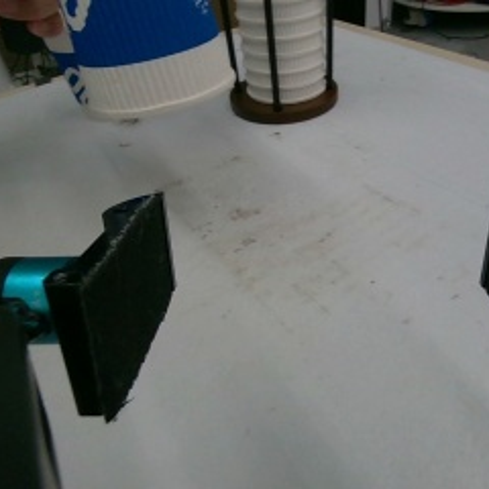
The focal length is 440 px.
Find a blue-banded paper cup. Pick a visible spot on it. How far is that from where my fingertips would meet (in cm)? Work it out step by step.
Where the fingertips would meet: pixel (328, 269), depth ≈ 11.2 cm
Blue-banded paper cup: pixel (151, 47), depth ≈ 19.6 cm
Forward = object depth - fingertip depth = 19.6 - 11.2 = 8.4 cm
Right of the fingertips ≈ -7.2 cm
Down from the fingertips ≈ -9.4 cm
Distance = sqrt(forward^2 + right^2 + down^2) = sqrt(8.4^2 + (-7.2)^2 + (-9.4)^2) = 14.5 cm
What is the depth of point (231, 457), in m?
0.180
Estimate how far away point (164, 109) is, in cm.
20.6
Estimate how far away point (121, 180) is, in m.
0.350
